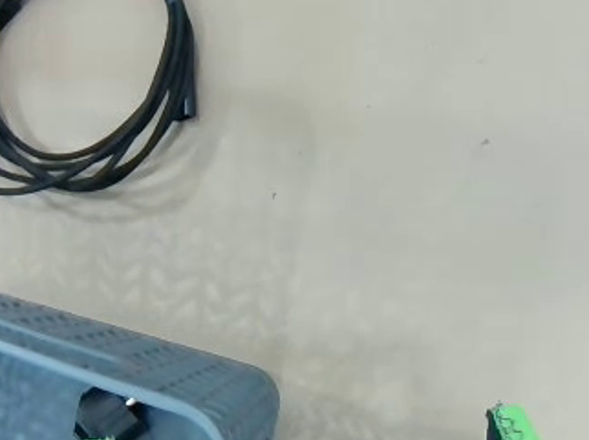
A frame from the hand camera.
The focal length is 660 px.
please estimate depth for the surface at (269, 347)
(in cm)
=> 35.5 centimetres
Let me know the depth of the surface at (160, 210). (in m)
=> 0.370 metres
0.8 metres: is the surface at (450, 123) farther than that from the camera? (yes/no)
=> no
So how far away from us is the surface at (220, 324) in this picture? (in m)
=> 0.361 metres
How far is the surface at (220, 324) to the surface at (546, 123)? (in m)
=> 0.208 metres
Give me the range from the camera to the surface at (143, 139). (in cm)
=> 36.8 centimetres
